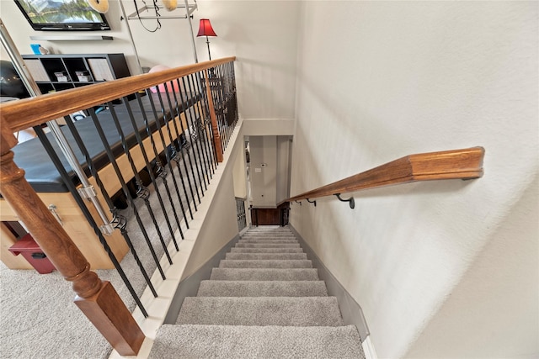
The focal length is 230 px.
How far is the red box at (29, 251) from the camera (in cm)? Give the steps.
Edge pixels: (17, 239), (45, 274)
Real span ≈ 24.5 cm
Span in the image = √((45 − 17)² + (274 − 239)²) = 45 px
Distance = focal length × real span / span in the image = 230 × 24.5 / 45 = 125.2 cm
